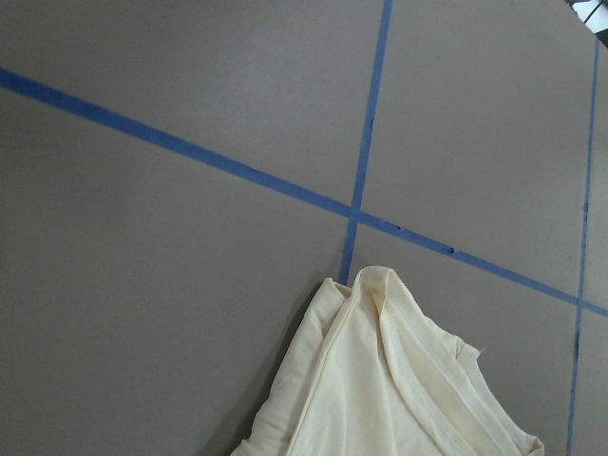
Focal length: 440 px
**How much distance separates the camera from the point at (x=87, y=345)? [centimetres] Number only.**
23

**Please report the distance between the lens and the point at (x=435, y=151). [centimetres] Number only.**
38

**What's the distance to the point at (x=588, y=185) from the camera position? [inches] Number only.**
21

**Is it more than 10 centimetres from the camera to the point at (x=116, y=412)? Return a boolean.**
True

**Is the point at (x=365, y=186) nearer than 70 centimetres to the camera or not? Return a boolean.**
True

